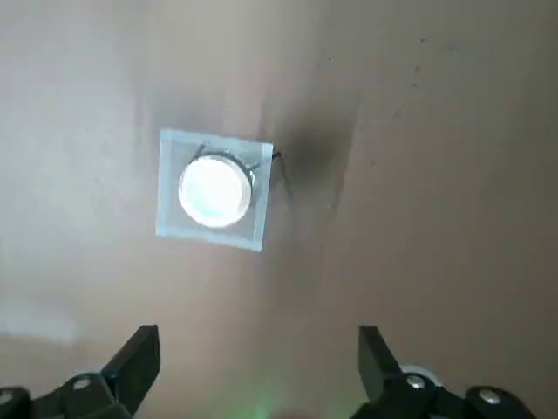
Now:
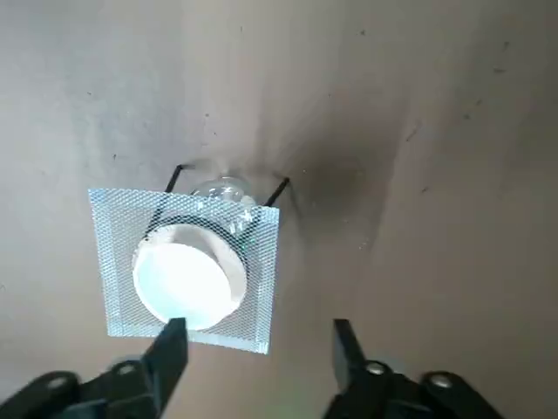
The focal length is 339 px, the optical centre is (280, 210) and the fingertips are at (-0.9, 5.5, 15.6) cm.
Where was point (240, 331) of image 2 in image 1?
[243, 232]
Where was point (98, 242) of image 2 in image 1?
[160, 166]
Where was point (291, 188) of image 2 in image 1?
[282, 162]
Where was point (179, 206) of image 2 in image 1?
[214, 145]
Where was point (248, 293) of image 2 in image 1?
[250, 205]
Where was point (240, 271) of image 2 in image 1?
[247, 186]
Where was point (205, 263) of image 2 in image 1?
[228, 175]
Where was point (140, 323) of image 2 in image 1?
[179, 225]
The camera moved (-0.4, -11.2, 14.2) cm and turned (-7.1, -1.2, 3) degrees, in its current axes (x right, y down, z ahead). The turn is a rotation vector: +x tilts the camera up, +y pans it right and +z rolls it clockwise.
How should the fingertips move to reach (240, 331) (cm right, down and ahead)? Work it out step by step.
In image 1: (243, 232)
Lens distortion: small
Corrected for the turn = (243, 232) rotated by (7.1, 1.2, -3) degrees = (250, 192)
Parallax in y = 192 − 331 = -139 px
Pixels from centre = 192 − 210 = -18 px
Depth = (focal length × move down − pixels from centre × move ahead) / parallax = (339 × (-11.2) − (-18) × 14.2) / (-139) = (-3796.8 − (-255.6)) / (-139) = -3541.2 / (-139) = 25.5 cm
Right of the camera = (x − centre x) × depth / focal length = (240 − 280) × 25.5 / 339 = -3.0 cm
Down from the camera = (y − centre y) × depth / focal length = (331 − 210) × 25.5 / 339 = 9.1 cm
Offset = (right, down, depth) − fingertips = (-3.0, 9.1, 25.5) − (-0.9, 5.5, 15.6) = (-2.1, 3.6, 9.9) cm
Between the fingers? no
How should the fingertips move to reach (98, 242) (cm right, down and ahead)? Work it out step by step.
In image 1: (160, 166)
Lens distortion: small
Corrected for the turn = (160, 166) rotated by (7.1, 1.2, -3) degrees = (162, 129)
Parallax in y = 129 − 242 = -113 px
Pixels from centre = 129 − 210 = -81 px
Depth = (focal length × move down − pixels from centre × move ahead) / parallax = (339 × (-11.2) − (-81) × 14.2) / (-113) = (-3796.8 − (-1150.2)) / (-113) = -2646.6 / (-113) = 23.4 cm
Right of the camera = (x − centre x) × depth / focal length = (98 − 280) × 23.4 / 339 = -12.6 cm
Down from the camera = (y − centre y) × depth / focal length = (242 − 210) × 23.4 / 339 = 2.2 cm
Offset = (right, down, depth) − fingertips = (-12.6, 2.2, 23.4) − (-0.9, 5.5, 15.6) = (-11.7, -3.3, 7.8) cm
Between the fingers? no
